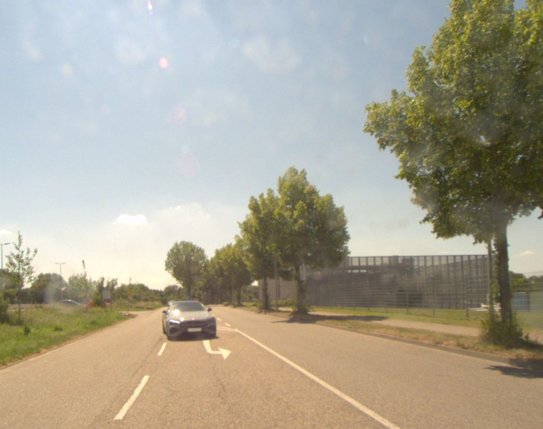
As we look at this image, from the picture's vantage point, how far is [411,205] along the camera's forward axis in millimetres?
11280

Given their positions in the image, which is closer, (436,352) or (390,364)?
(390,364)

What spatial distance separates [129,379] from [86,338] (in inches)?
397

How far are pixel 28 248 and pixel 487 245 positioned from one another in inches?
801

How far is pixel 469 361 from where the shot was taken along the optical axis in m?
8.74

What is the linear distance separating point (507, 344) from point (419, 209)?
13.8ft

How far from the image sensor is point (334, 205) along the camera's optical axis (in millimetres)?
24845

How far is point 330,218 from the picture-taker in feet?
79.0

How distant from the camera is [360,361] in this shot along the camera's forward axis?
30.5ft

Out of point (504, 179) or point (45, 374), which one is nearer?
point (45, 374)

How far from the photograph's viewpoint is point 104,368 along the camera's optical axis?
9.14 meters

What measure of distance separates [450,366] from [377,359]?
1.59 metres

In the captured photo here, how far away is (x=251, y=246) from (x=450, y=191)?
77.9 ft

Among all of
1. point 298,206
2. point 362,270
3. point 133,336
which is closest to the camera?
point 133,336

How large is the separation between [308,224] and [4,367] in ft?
65.8

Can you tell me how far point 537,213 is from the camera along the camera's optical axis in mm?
10464

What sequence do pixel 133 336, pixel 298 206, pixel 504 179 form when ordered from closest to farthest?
pixel 504 179, pixel 133 336, pixel 298 206

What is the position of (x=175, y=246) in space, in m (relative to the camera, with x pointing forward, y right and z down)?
(65.73, -16.22, 5.22)

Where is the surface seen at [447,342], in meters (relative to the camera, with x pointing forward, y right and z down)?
(10.96, 4.62, 3.43)

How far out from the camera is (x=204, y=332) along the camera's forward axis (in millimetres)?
14006

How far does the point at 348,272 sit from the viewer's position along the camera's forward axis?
65.0 m

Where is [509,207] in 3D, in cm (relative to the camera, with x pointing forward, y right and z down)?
(1079, 564, -6)

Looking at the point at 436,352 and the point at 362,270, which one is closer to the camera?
the point at 436,352
